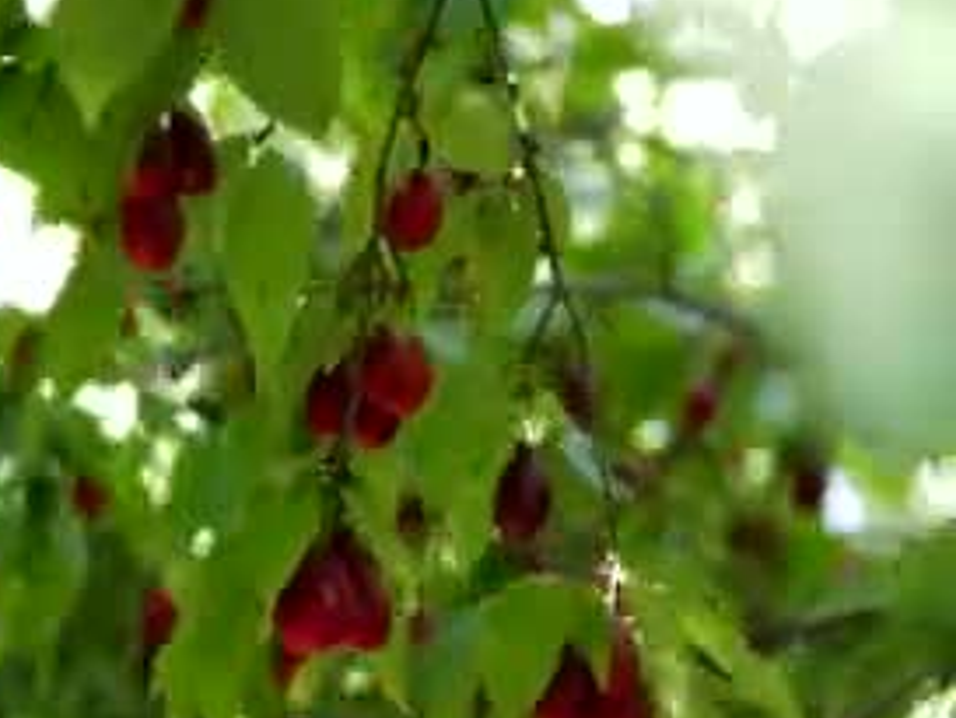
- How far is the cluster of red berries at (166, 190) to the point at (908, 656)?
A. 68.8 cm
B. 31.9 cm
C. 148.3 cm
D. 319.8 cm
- B
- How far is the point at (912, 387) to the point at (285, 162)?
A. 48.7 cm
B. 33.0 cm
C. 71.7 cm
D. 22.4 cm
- B
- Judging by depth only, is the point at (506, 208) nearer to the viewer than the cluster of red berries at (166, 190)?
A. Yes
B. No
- B
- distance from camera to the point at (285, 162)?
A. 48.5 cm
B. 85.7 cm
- B
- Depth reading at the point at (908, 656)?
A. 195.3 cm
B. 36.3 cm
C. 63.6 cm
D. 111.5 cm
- D
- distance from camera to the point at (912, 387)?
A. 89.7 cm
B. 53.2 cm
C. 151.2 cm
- B
